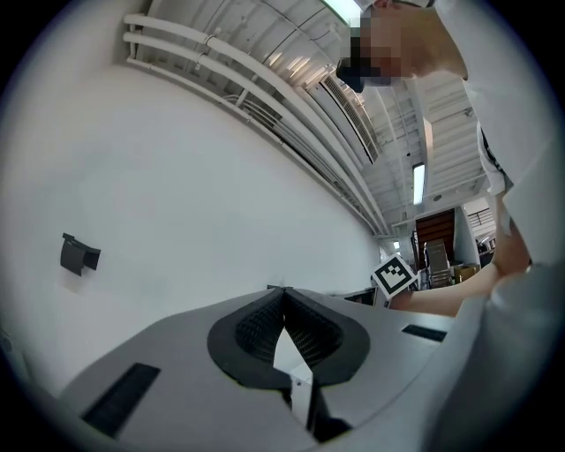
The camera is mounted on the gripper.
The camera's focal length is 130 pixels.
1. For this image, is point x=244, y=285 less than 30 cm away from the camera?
No
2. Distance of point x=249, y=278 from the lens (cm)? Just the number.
90.2
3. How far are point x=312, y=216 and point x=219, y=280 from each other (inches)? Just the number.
51.9
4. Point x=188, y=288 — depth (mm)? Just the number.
622
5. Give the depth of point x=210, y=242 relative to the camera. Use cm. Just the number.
78.9
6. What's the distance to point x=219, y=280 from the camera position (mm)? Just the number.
757
